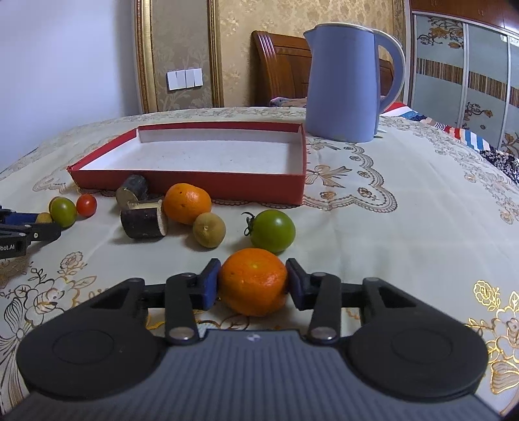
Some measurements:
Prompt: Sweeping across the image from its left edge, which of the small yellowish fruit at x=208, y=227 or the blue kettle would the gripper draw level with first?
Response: The small yellowish fruit.

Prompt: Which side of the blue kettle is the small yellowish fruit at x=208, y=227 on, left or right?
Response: Left.

